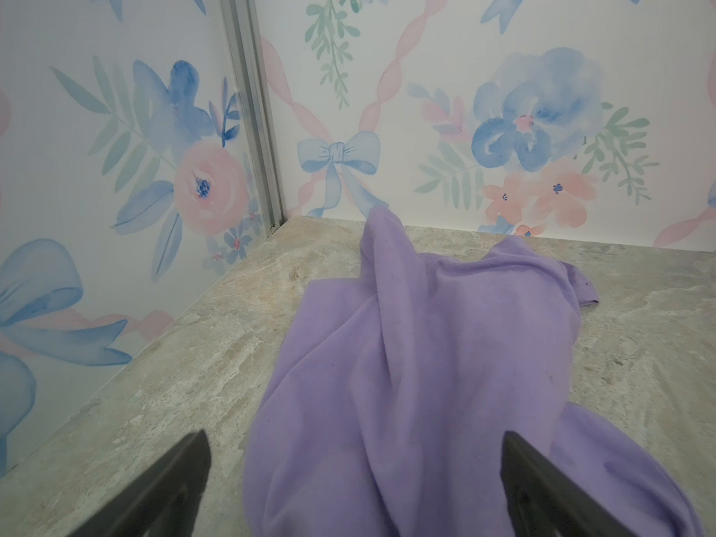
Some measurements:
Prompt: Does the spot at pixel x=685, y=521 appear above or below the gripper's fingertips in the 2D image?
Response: below

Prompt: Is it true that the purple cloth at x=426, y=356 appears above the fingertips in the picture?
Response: yes

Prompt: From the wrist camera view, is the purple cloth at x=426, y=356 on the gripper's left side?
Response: no

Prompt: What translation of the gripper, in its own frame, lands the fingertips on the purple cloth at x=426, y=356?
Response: 0.057 m to the right, then 0.062 m down, then 0.111 m forward

